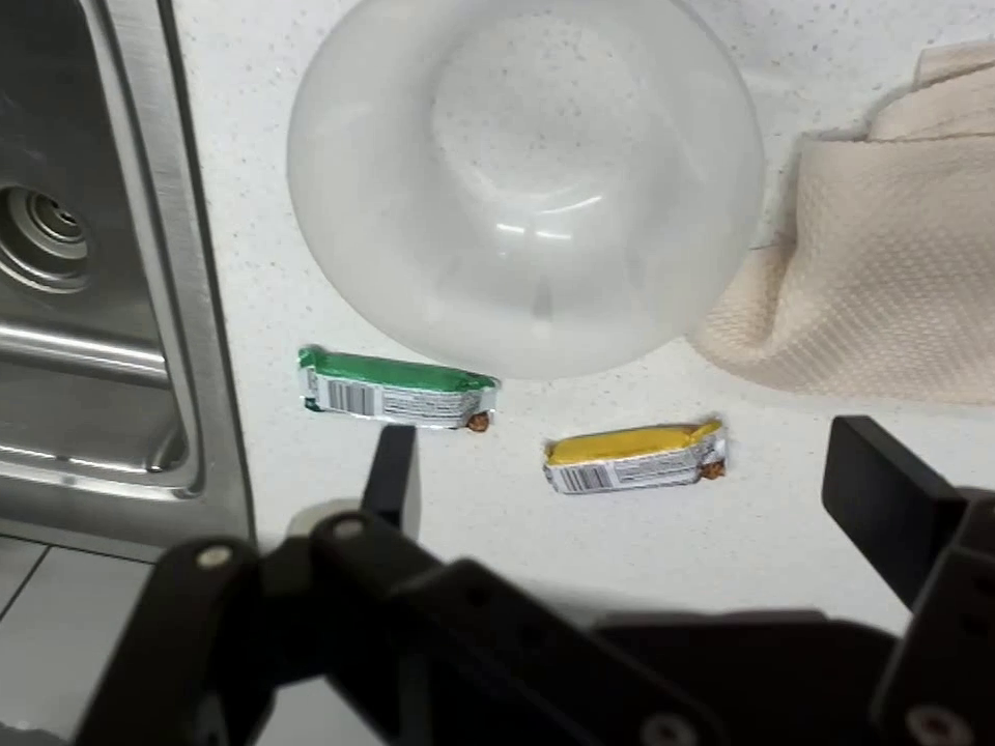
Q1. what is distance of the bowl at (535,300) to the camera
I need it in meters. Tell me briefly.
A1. The depth of the bowl at (535,300) is 0.423 m.

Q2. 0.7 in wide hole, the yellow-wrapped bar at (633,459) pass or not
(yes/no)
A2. No

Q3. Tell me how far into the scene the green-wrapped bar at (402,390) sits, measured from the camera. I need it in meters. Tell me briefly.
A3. From where the picture was taken, the green-wrapped bar at (402,390) is about 0.500 m away.

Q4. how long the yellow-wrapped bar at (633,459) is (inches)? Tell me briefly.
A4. The estimate for the length of the yellow-wrapped bar at (633,459) is 4.8 in.

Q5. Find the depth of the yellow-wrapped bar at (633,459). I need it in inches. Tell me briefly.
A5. From where the picture was taken, the yellow-wrapped bar at (633,459) is about 19.7 in away.

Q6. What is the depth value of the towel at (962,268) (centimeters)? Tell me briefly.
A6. The range from the camera to the towel at (962,268) is 39.8 cm.

